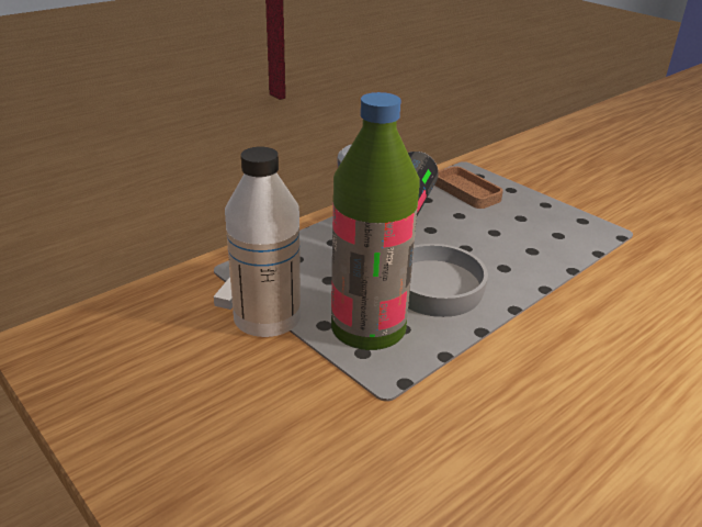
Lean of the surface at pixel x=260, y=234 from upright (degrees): 0
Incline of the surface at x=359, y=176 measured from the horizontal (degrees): 63
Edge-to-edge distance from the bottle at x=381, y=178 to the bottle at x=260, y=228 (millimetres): 29
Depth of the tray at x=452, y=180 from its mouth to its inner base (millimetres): 11
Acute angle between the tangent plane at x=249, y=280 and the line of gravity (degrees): 0
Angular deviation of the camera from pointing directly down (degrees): 57
